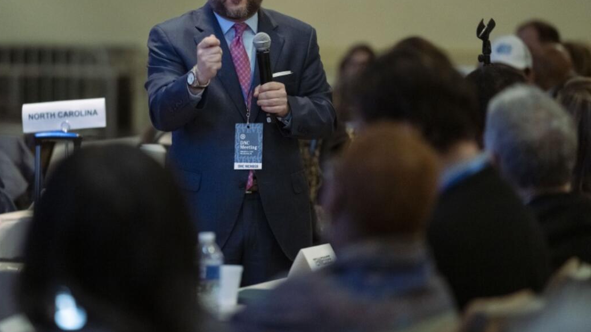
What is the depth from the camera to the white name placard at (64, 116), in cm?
761.7
